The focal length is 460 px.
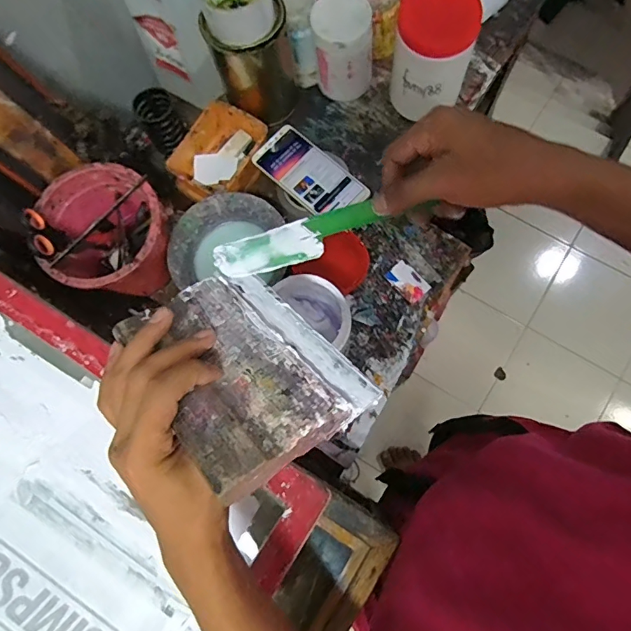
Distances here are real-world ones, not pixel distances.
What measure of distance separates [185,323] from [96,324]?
0.357 meters

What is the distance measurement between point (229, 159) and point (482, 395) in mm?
1002

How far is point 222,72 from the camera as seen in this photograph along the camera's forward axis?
64.1cm

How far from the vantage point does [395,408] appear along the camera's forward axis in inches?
52.20

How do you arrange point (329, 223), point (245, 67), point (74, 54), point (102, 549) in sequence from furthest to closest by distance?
point (74, 54)
point (245, 67)
point (102, 549)
point (329, 223)

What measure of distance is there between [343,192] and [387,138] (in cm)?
14.6

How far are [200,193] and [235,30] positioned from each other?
0.206m

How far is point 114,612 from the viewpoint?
0.420 meters

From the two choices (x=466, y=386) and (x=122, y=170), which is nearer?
(x=122, y=170)

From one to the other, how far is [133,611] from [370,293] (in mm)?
446

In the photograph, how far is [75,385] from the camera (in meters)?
0.473

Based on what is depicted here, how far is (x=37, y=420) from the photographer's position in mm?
462

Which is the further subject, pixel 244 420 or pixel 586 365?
pixel 586 365

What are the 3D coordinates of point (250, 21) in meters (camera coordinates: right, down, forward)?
(-0.077, -0.352, 0.570)

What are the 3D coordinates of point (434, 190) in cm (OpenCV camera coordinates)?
(8.5, -8.9, 33.0)

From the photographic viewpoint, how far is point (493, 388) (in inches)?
52.28

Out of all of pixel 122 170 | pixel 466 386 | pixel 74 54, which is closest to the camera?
pixel 122 170

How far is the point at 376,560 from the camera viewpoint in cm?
41.8

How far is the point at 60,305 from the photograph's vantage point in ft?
2.082

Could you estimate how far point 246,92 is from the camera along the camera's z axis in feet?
2.178

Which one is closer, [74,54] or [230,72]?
[230,72]

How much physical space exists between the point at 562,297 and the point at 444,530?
1311 mm

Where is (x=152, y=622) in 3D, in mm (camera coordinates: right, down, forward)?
(-152, 288, 421)
